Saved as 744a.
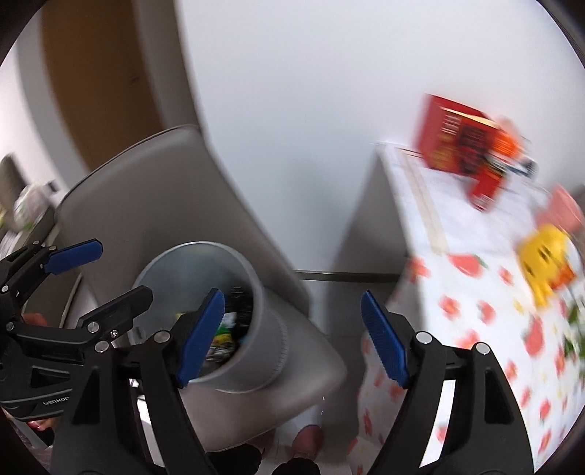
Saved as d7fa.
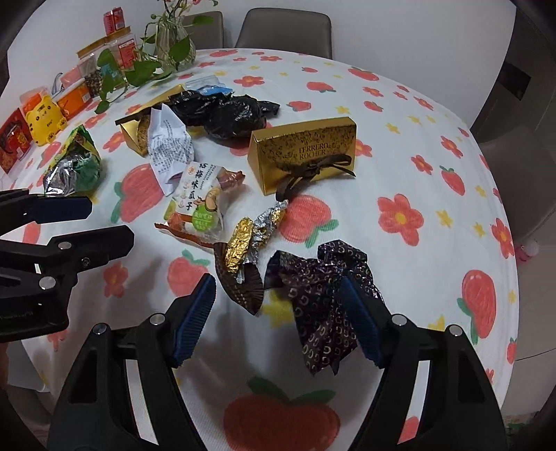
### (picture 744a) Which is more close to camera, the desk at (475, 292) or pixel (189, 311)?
the desk at (475, 292)

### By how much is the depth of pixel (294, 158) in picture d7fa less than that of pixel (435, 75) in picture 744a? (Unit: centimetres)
16.5 centimeters

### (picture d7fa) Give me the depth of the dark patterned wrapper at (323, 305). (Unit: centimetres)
11.4 centimeters

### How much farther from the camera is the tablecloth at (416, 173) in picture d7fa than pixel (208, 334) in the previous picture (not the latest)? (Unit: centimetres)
12.7 centimeters

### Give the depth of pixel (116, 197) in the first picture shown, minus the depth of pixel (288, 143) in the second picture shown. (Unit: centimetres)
18.4 centimeters

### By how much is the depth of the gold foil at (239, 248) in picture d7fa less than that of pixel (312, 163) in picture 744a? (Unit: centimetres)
47.3 centimeters

